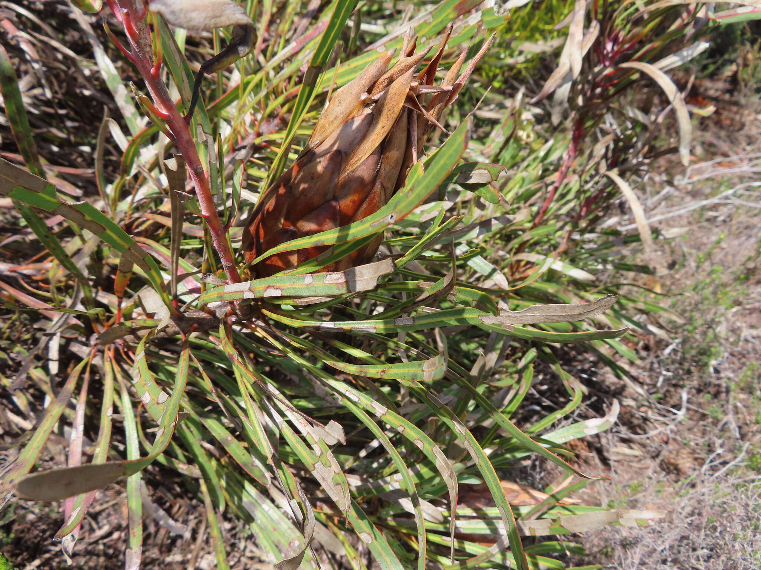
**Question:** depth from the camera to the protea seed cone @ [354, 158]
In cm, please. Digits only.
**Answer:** 19.5

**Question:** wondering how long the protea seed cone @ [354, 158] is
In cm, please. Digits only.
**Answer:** 12.0

